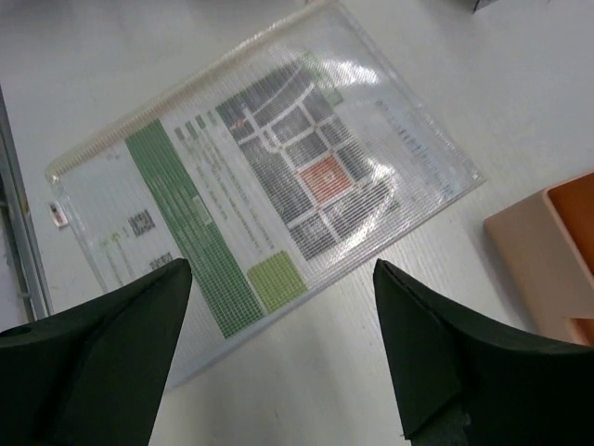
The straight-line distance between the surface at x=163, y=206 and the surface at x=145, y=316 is 234 mm.
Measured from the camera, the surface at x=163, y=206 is 325 mm away.
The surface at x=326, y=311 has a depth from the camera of 297 mm.
